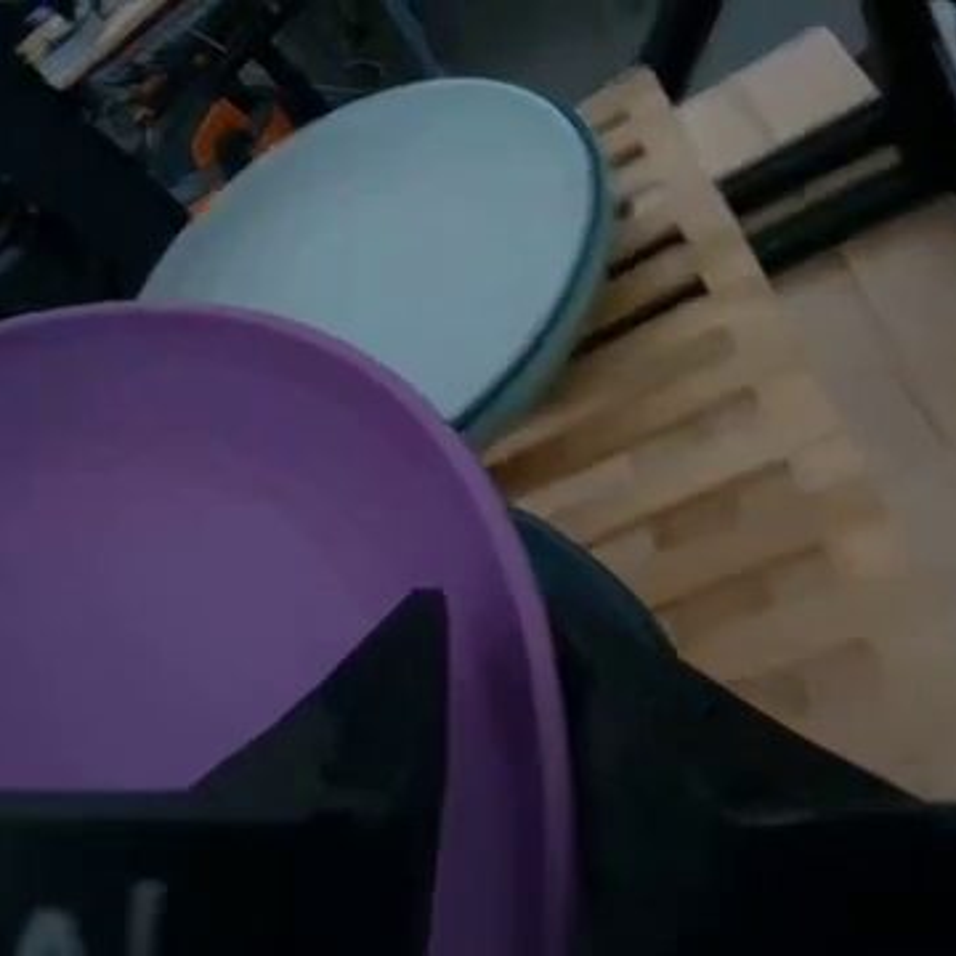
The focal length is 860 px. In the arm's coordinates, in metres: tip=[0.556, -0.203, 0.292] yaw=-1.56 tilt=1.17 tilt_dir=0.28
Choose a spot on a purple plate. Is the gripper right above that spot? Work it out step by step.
Purple plate: pixel (99, 513)
Where the gripper would land: (508, 636)
Error right in the image ≈ -0.078 m
Error up in the image ≈ 0.047 m
Image right, in the arm's axes = (cos(yaw), sin(yaw)) = (cos(-1.56), sin(-1.56)) = (0.011, -1.000)
Image up, in the arm's axes = (-sin(yaw), cos(yaw)) = (1.000, 0.011)
Move = error right × image right + error up × image up = -0.078 × (0.011, -1.000) + 0.047 × (1.000, 0.011) = (0.046, 0.079) m
Target = tip + move = (0.556, -0.203) + (0.046, 0.079) = (0.602, -0.124) m
Distance to move = √(0.046² + 0.079²) = 0.091 m
Lined up (within 0.02 m)? 0.091 ≥ 0.02, so no
